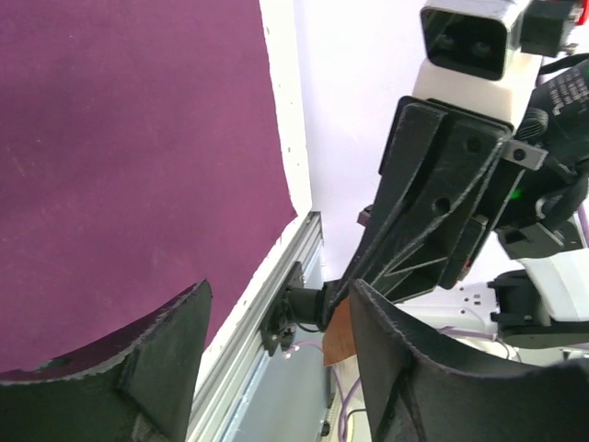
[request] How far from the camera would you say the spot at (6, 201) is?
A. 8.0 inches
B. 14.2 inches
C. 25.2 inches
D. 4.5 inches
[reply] A
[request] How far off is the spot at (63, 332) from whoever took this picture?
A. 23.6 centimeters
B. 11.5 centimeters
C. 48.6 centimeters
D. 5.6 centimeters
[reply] A
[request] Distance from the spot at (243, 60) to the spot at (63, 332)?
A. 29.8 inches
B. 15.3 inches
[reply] B
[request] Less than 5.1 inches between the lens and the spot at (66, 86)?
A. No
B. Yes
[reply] A
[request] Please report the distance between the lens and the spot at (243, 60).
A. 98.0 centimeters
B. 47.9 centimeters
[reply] B
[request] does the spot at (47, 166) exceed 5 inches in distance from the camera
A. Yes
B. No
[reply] A
